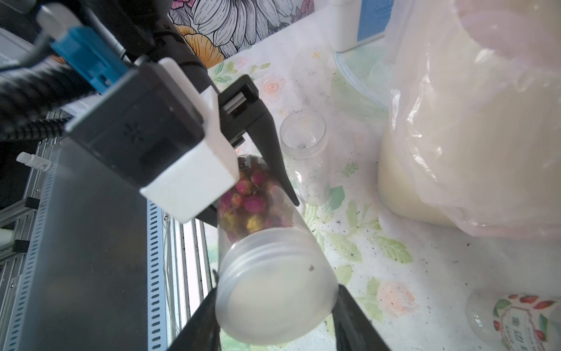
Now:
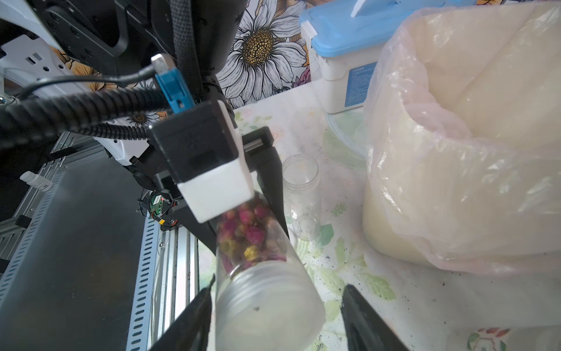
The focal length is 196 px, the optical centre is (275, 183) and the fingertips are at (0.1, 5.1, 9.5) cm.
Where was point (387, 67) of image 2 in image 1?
out of view
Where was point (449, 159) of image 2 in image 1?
[532, 100]
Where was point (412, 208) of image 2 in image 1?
[453, 175]
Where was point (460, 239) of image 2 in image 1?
[516, 213]
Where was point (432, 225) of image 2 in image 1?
[480, 195]
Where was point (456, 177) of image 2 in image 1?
[540, 129]
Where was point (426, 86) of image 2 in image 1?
out of view
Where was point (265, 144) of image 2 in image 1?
[249, 98]
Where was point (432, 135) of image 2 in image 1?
[509, 65]
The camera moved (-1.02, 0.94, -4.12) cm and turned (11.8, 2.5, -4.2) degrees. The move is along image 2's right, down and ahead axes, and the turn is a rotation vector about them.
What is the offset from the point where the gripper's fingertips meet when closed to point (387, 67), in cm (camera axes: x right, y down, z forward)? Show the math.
Match in image 1: out of view, so can't triangulate
Estimated depth ≈ 19.3 cm
Right of the camera ≈ 11.0 cm
Down from the camera ≈ -10.6 cm
Offset = (right, down, depth) − fingertips = (11.0, -10.6, 19.3) − (0.1, 5.1, 9.5) = (10.9, -15.7, 9.8) cm
Is that point where the fingertips would close? no
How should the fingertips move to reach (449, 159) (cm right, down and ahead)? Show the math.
Match in image 1: (532, 100)
Lens distortion: small
Corrected for the turn = (532, 100) rotated by (-11.8, -2.5, 4.2) degrees = (501, 164)
Shift in x = 501 − 449 = 52 px
Pixels from centre = 501 − 275 = 226 px
Depth = (focal length × move right − pixels from centre × move ahead) ÷ shift = (196 × (-1.02) − 226 × (-4.12)) ÷ 52 = (-199.92 − (-931.12)) ÷ 52 = 731.2 ÷ 52 = 14.1 cm
Right of the camera = (x − centre x) × depth ÷ focal length = (449 − 275) × 14.1 ÷ 196 = 12.5 cm
Down from the camera = (y − centre y) × depth ÷ focal length = (159 − 183) × 14.1 ÷ 196 = -1.7 cm
Offset = (right, down, depth) − fingertips = (12.5, -1.7, 14.1) − (0.1, 5.1, 9.5) = (12.4, -6.8, 4.6) cm
Is that point where the fingertips would close? no
